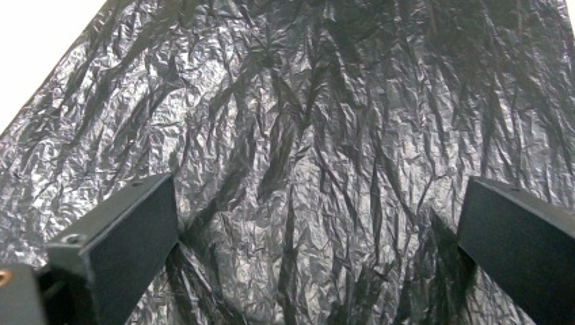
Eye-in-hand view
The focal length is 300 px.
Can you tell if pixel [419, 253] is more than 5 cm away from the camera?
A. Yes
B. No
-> A. Yes
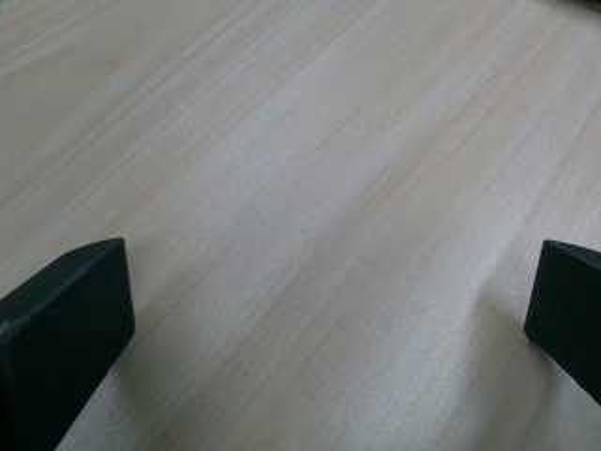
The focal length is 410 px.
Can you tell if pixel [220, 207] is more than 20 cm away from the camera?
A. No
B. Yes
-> A. No
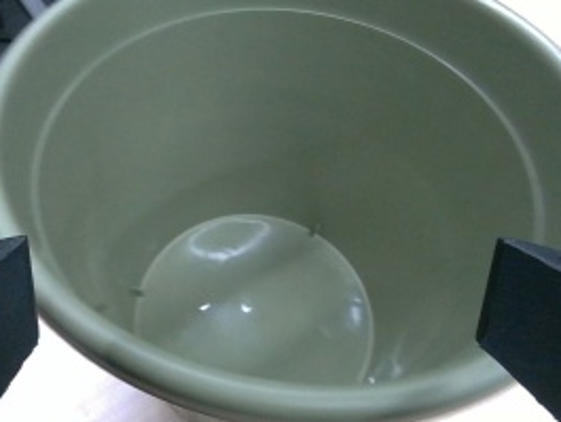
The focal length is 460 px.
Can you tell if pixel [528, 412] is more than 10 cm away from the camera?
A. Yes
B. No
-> A. Yes
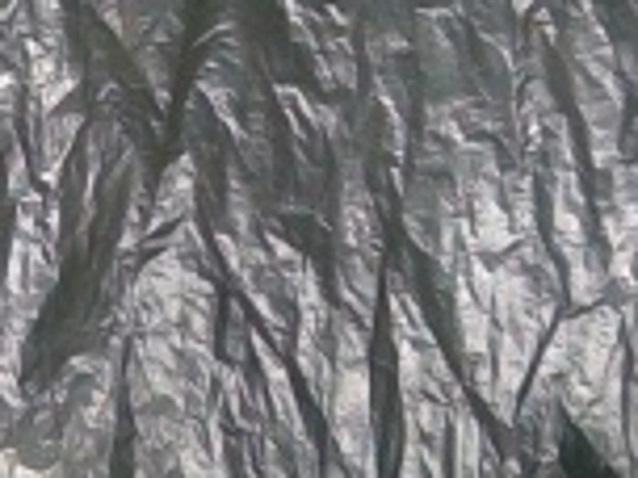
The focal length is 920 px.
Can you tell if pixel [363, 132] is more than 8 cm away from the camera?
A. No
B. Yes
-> B. Yes
